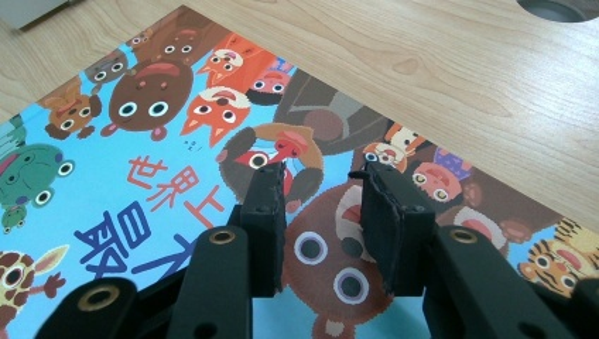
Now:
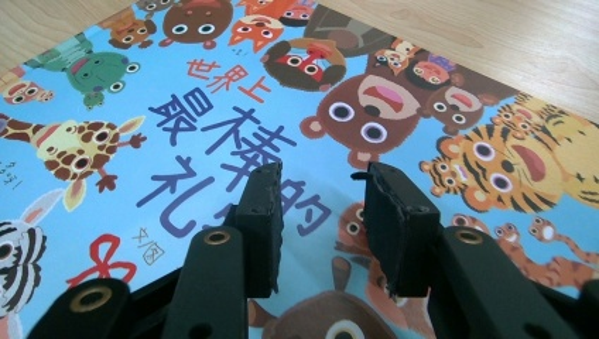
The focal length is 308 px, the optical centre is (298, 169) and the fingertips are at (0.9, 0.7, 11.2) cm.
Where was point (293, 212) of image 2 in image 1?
out of view
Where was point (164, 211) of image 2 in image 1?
out of view
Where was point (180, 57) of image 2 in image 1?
[122, 152]
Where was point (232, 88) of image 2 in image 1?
[177, 203]
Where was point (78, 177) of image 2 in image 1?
out of view
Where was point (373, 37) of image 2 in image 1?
[363, 121]
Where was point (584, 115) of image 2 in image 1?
out of view
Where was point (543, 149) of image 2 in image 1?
out of view
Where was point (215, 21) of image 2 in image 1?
[170, 97]
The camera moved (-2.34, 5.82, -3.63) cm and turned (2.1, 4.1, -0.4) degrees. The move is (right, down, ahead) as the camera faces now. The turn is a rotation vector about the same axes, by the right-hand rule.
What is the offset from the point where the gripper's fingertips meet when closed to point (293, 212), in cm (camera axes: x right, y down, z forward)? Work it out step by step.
Match in image 1: out of view, so can't triangulate
Depth by eye ≈ 11.8 cm
Right of the camera = (x - centre x) * depth / focal length = (293 - 298) * 11.8 / 308 = -0.2 cm
Down from the camera = (y - centre y) * depth / focal length = (212 - 169) * 11.8 / 308 = 1.6 cm
From the fingertips = (right, down, depth) - fingertips = (-0.2, 1.6, 11.8) - (0.9, 0.7, 11.2) = (-1.1, 0.9, 0.6) cm
Between the fingers? maybe
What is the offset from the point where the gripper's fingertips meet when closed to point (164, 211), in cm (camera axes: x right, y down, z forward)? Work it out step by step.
Match in image 1: out of view, so can't triangulate
Depth by eye ≈ 12.0 cm
Right of the camera = (x - centre x) * depth / focal length = (164 - 298) * 12.0 / 308 = -5.2 cm
Down from the camera = (y - centre y) * depth / focal length = (211 - 169) * 12.0 / 308 = 1.6 cm
From the fingertips = (right, down, depth) - fingertips = (-5.2, 1.6, 12.0) - (0.9, 0.7, 11.2) = (-6.1, 0.9, 0.8) cm
Between the fingers? no
